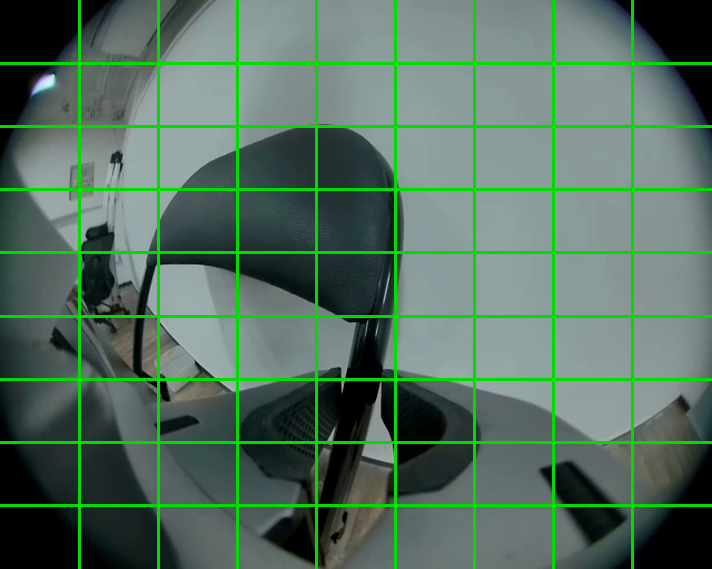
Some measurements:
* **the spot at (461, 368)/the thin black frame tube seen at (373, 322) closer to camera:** thin black frame tube seen at (373, 322)
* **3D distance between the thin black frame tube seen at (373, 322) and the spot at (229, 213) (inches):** 6
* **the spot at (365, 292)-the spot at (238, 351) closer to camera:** spot at (365, 292)
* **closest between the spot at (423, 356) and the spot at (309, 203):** spot at (309, 203)
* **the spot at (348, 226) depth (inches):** 4
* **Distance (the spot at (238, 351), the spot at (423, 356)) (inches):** 18
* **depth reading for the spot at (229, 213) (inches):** 5
